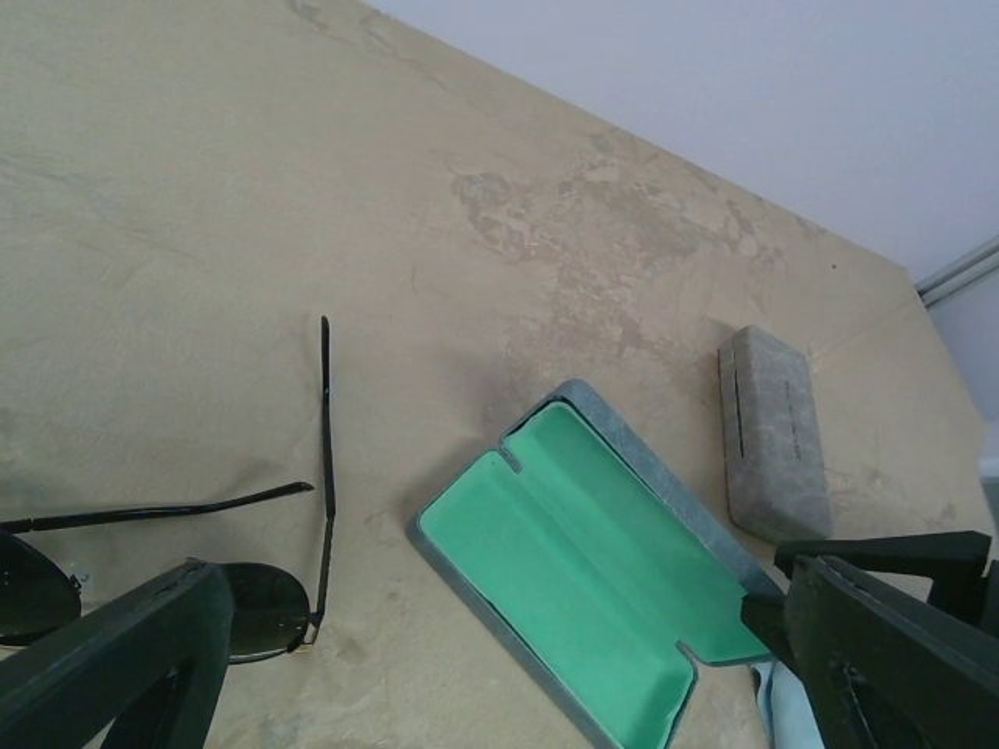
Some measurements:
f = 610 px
Input: Which direction, up or down in its own view, must the hand go to point right at the light blue cloth seen at x=782, y=698?
Output: Down.
Input: From the camera, how far is the light blue cloth seen at x=782, y=698? Measure in cm. Round it.
Output: 34 centimetres.
Input: Is the tool tip left of the light blue cloth seen at x=782, y=698?
Output: Yes.
Input: Is my hand nearer to the grey case seen at x=775, y=468 or to the thin dark rod seen at x=181, y=511?
Output: The thin dark rod.
